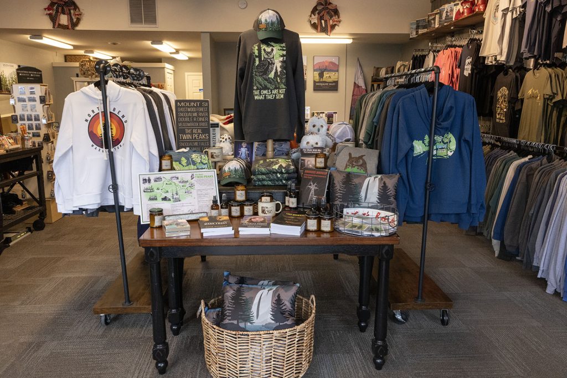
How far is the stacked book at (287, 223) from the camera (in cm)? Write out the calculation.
Edge pixels: (270, 223), (305, 223)
Real span ≈ 17.0 cm
Span in pixels = 305 − 270 = 35 px
Focal length ≈ 410 px
Depth = focal length × real span / span in pixels = 410 × 17.0 / 35 = 199.1 cm
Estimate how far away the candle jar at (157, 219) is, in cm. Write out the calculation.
Edge pixels: (156, 207), (156, 228)
Real span ≈ 10.4 cm
Span in pixels = 228 − 207 = 21 px
Depth = focal length × real span / span in pixels = 410 × 10.4 / 21 = 203.0 cm
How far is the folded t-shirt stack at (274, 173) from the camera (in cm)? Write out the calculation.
Edge pixels: (251, 172), (297, 172)
Real span ≈ 27.8 cm
Span in pixels = 297 − 251 = 46 px
Depth = focal length × real span / span in pixels = 410 × 27.8 / 46 = 247.8 cm
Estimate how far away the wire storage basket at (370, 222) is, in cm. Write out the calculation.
Edge pixels: (335, 218), (398, 221)
Real span ≈ 32.0 cm
Span in pixels = √((398 − 335)² + (221 − 218)²) = 63 px
Depth = focal length × real span / span in pixels = 410 × 32.0 / 63 = 208.3 cm
